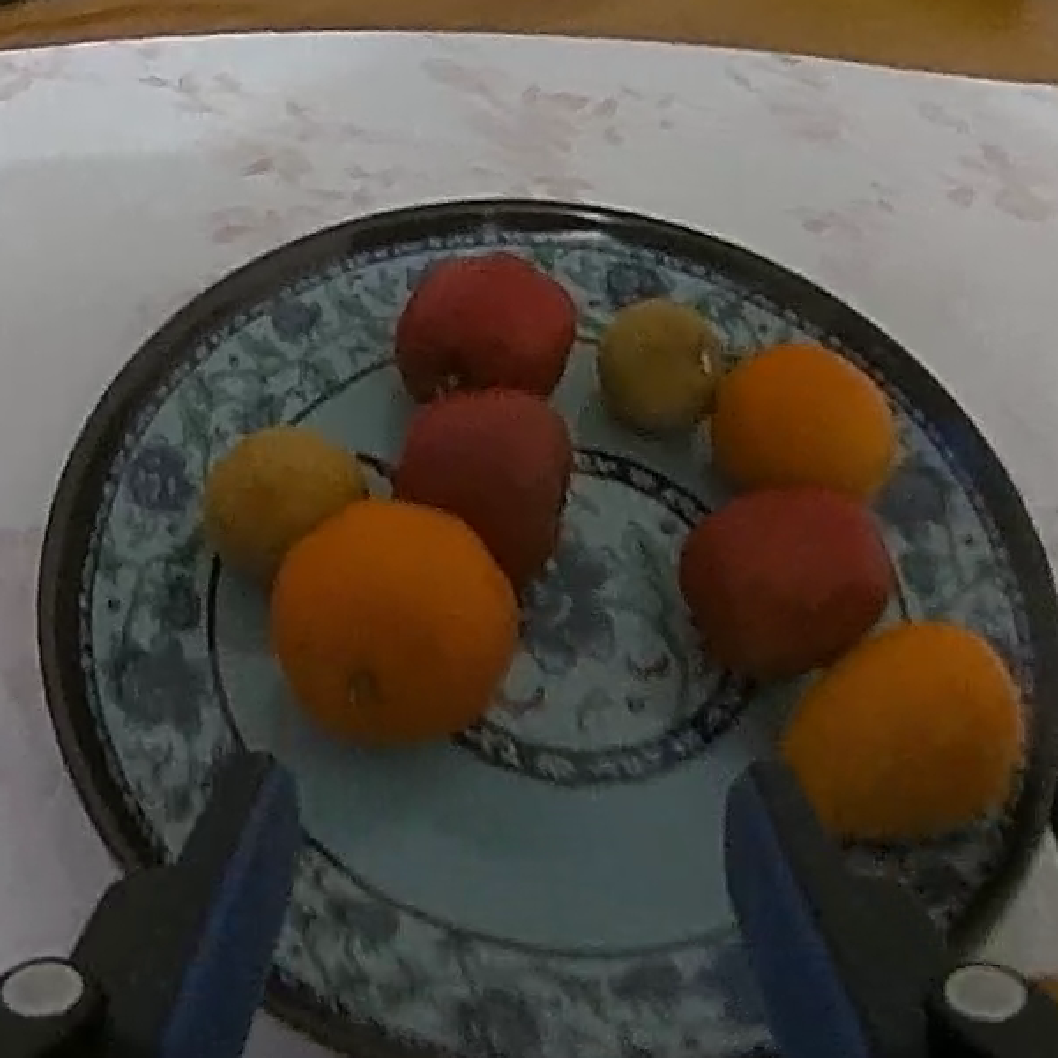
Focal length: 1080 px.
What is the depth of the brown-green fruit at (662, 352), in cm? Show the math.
Physical span: about 2.5 cm
Endpoints: (637, 429), (679, 303)
Apparent span = sqrt((679 - 637)^2 + (429 - 303)^2) = 133 px
Depth = focal length * physical span / apparent span = 1080 * 2.5 / 133 = 20.3 cm
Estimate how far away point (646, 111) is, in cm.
29.4
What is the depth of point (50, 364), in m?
0.210
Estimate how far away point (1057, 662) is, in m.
0.172
